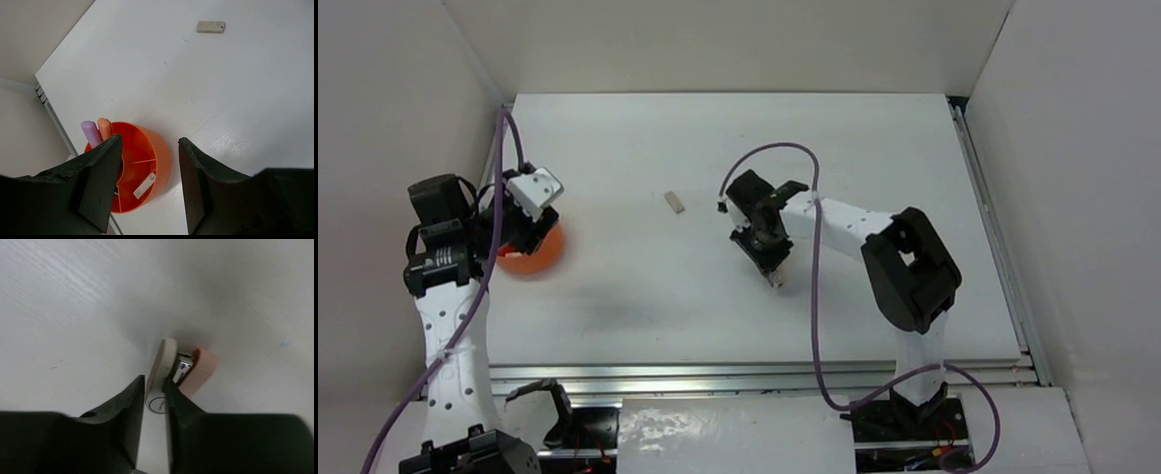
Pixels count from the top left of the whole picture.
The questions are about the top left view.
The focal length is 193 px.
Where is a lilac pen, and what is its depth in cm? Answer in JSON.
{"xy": [89, 133], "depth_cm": 31.3}
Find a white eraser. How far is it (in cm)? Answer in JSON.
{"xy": [211, 27], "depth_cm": 38.5}
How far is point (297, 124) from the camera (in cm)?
30.8
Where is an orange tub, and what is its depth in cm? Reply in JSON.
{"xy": [164, 156], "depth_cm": 32.9}
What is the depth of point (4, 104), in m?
0.507
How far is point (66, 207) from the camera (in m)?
0.062
